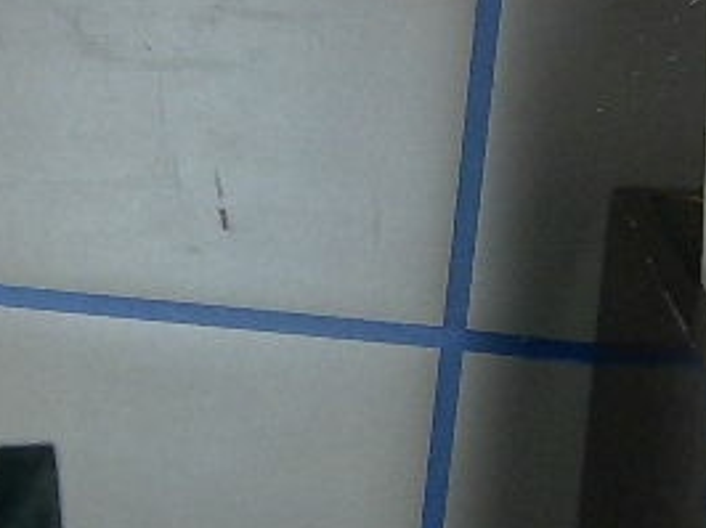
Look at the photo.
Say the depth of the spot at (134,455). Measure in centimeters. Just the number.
56.1

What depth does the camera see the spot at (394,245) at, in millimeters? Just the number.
522

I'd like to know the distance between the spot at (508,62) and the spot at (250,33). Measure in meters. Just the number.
0.105

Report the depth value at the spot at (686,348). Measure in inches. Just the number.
14.3

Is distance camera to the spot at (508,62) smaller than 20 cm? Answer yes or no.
no

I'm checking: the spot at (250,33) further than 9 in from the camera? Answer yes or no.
yes

